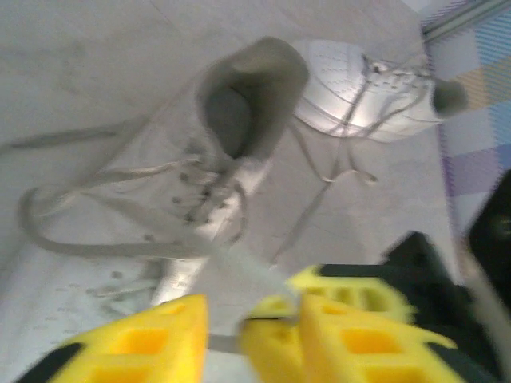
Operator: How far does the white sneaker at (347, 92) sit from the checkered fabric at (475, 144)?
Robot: 45.6 cm
